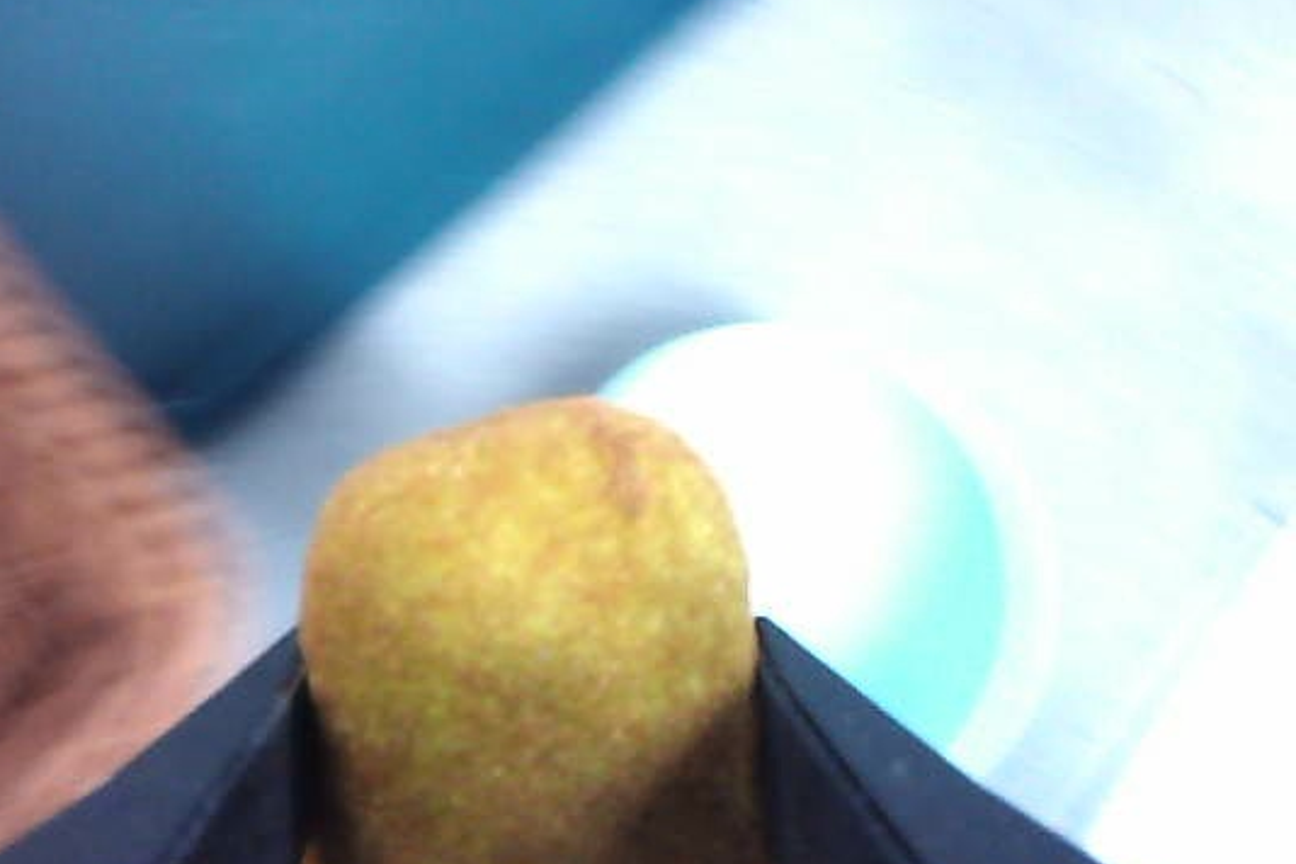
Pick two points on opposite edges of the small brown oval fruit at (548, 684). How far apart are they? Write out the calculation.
True span: about 4.1 cm
Opposite edges: (311, 684), (751, 684)
Span in the image = 751 - 311 = 440 px
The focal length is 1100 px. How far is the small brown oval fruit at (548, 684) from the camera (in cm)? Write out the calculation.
Distance from the camera = focal length * true span / span in the image = 1100 * 4.1 / 440 = 10.2 cm
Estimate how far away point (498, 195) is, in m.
0.339
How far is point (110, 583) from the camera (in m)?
0.255
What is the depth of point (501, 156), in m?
0.340
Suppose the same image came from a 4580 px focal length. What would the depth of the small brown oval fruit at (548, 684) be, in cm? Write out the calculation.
Distance from the camera = focal length * true span / span in the image = 4580 * 4.1 / 440 = 42.7 cm
